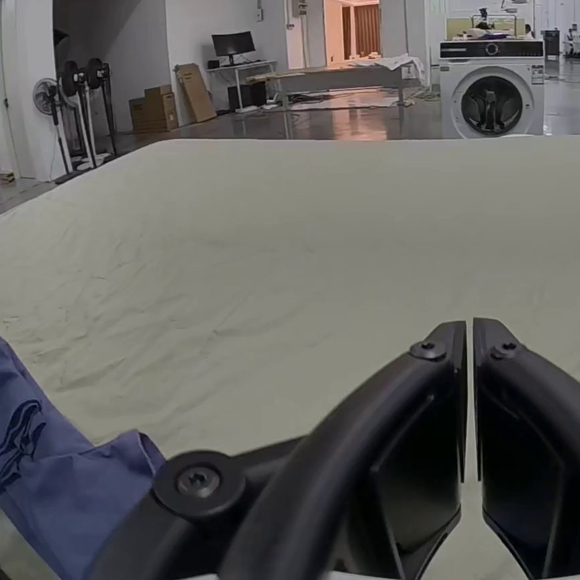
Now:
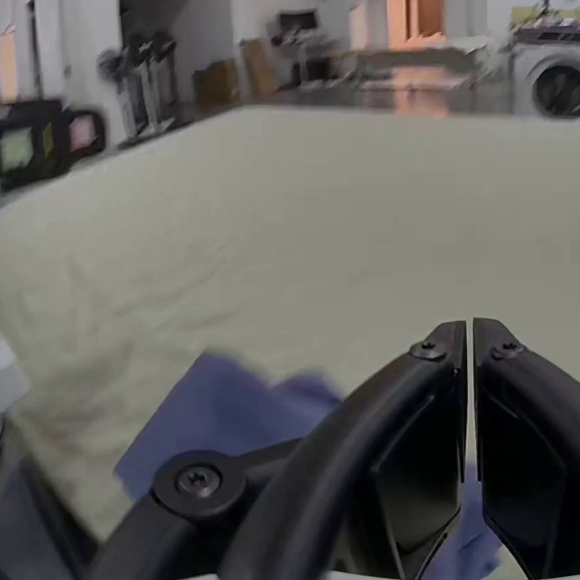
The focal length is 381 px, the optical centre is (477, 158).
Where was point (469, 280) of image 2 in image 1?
[325, 336]
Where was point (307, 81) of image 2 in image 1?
[243, 106]
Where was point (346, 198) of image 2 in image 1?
[227, 240]
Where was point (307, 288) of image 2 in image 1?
[168, 344]
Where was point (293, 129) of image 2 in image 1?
[201, 162]
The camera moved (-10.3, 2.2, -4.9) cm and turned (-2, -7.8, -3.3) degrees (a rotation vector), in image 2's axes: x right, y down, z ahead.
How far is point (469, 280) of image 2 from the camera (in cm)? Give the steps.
Match in image 1: (325, 336)
Lens distortion: too large to triangulate
Estimated depth ≈ 39.8 cm
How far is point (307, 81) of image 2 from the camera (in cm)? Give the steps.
Match in image 1: (243, 106)
Lens distortion: too large to triangulate
Estimated depth ≈ 586.8 cm
